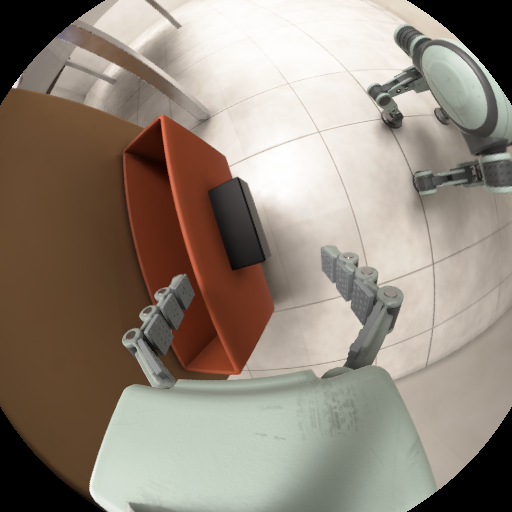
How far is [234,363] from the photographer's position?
182mm

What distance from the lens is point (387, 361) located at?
0.549 metres

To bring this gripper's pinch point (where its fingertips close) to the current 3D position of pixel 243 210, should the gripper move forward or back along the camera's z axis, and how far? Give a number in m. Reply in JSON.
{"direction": "forward", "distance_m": 0.076}

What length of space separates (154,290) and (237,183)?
0.182 meters

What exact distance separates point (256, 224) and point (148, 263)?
15.8cm

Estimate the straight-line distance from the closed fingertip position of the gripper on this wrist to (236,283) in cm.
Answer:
10.1

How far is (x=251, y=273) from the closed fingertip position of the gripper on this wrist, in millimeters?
156

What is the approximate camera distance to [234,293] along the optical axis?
9.08 inches

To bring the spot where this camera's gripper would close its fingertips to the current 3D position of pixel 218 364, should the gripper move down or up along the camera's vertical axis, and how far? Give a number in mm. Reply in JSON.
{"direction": "down", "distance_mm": 132}

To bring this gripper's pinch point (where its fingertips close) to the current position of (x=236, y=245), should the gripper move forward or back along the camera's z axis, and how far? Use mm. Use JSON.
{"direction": "forward", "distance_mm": 86}

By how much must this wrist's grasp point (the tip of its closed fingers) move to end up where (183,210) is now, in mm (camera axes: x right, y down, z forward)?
(-76, -63, 28)

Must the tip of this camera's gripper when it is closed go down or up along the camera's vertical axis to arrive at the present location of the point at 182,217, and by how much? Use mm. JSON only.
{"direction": "up", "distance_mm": 54}

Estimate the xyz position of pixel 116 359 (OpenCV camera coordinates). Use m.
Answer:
(-0.155, 0.115, 0.132)

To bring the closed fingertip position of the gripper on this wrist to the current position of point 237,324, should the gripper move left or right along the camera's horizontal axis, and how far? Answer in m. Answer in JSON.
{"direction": "left", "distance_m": 0.021}

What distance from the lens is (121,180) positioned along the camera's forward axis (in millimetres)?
197

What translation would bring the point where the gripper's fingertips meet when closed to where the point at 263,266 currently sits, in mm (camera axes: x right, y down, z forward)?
(30, 25, 511)

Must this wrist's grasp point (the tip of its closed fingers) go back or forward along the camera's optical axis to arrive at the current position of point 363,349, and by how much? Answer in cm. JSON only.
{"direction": "back", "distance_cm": 9.7}

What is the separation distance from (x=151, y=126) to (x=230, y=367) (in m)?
0.345

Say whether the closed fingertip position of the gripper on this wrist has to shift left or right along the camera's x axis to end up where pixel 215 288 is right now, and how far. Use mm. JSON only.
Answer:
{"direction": "left", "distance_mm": 43}

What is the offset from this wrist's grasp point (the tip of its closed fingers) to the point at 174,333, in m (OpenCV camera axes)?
(-0.114, 0.096, 0.070)
